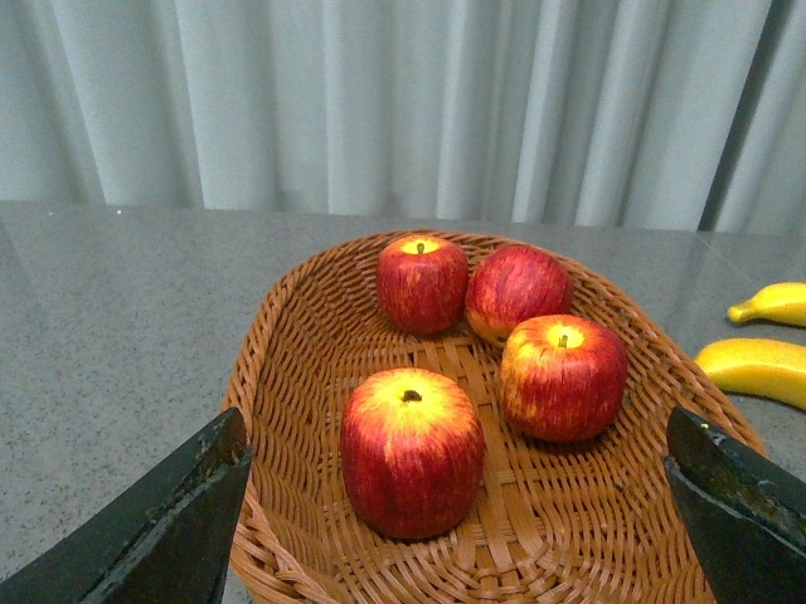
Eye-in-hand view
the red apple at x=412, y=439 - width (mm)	63
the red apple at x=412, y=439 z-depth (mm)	210
